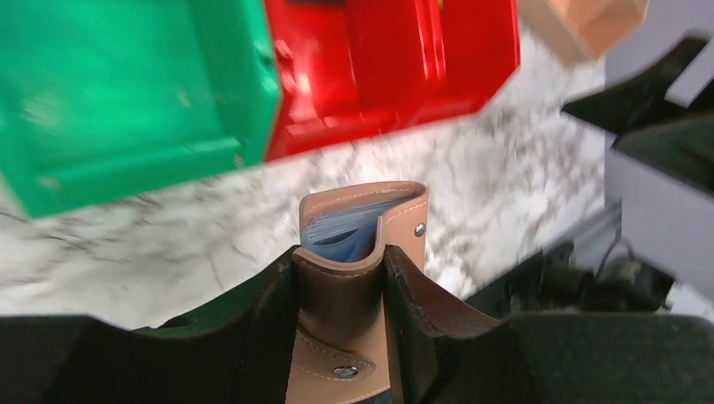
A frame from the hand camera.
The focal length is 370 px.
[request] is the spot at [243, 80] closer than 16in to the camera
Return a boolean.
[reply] true
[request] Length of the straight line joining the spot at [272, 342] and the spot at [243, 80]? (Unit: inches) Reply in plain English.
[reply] From the spot at [272, 342] to the spot at [243, 80] it is 6.2in.
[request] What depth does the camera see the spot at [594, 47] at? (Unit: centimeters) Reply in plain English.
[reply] The estimated depth of the spot at [594, 47] from the camera is 51.8cm.
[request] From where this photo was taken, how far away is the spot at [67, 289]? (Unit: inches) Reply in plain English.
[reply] The z-distance from the camera to the spot at [67, 289] is 8.1in.
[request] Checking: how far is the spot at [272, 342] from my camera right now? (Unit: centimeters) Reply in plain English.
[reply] From the viewpoint of this photo, the spot at [272, 342] is 9.1cm away.
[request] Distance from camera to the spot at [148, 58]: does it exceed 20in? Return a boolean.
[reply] false
